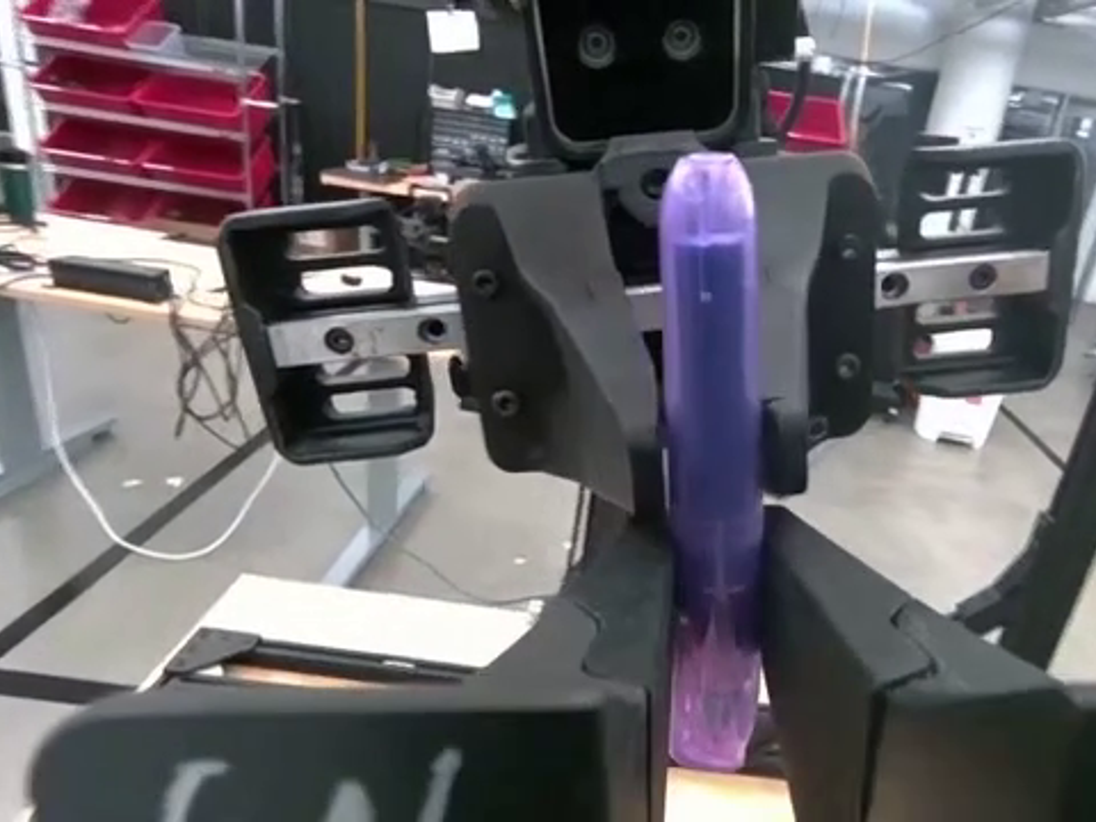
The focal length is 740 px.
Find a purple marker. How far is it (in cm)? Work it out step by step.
Location: (708, 478)
Edges: (707, 153), (719, 767)
Size in the image = sqrt((719 - 707)^2 + (767 - 153)^2) = 614 px
True size: about 7.8 cm
Depth = focal length * true size / size in the image = 740 * 7.8 / 614 = 9.4 cm
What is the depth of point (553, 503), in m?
2.783
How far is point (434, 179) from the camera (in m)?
4.095
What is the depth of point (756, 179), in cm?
14.2
